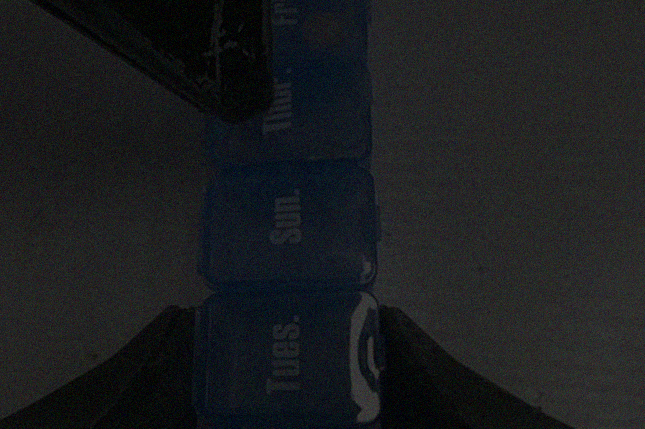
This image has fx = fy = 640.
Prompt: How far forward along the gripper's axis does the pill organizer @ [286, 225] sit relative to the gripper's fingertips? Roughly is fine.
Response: 1 cm

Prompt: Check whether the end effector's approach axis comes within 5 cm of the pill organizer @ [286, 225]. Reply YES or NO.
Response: YES

